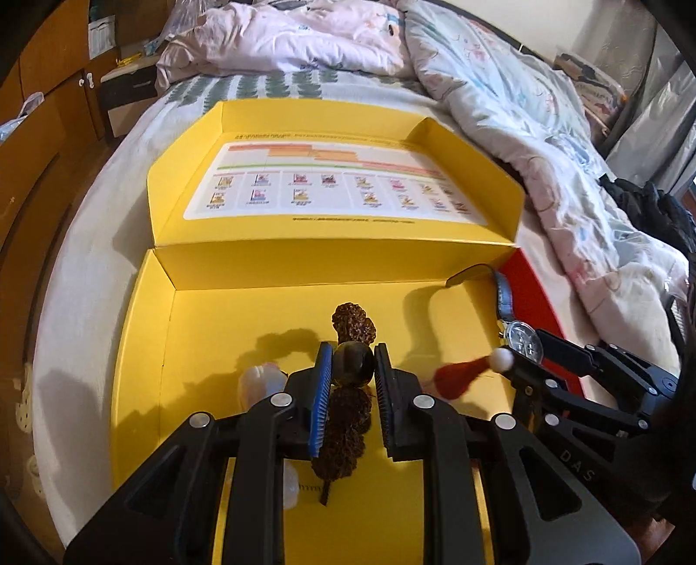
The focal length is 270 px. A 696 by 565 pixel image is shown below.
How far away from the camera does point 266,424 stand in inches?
2.57

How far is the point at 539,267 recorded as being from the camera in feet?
0.966

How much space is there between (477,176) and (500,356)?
22.6cm

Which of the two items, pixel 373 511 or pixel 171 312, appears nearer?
pixel 373 511

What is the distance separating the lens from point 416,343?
0.207 m

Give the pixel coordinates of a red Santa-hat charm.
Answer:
[461, 378]

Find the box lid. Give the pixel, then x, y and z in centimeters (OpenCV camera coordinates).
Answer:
(339, 187), at (-0.9, -8.8, 23.6)

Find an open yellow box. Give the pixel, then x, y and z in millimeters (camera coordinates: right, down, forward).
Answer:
(144, 347), at (-139, 44, 139)

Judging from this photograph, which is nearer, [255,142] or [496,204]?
[496,204]

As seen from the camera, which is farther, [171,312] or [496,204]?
[496,204]

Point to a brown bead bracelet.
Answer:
(348, 417)

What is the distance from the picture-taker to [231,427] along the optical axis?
0.068 m

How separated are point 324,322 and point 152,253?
14.3 cm

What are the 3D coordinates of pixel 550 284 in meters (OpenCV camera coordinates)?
(0.263, 0.002, 0.281)

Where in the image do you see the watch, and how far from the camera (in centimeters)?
(518, 334), 15.0 centimeters

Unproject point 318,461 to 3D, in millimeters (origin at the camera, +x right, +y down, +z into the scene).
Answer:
(-15, 88, 110)

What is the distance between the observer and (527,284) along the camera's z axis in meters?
0.215

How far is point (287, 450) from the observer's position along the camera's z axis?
0.212 feet

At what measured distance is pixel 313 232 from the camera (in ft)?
0.618

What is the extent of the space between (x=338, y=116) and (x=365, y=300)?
0.282m

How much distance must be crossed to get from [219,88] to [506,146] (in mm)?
578

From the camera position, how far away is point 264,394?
4.45 inches

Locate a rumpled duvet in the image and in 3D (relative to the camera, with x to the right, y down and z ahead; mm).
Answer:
(544, 143), at (366, -263, 355)
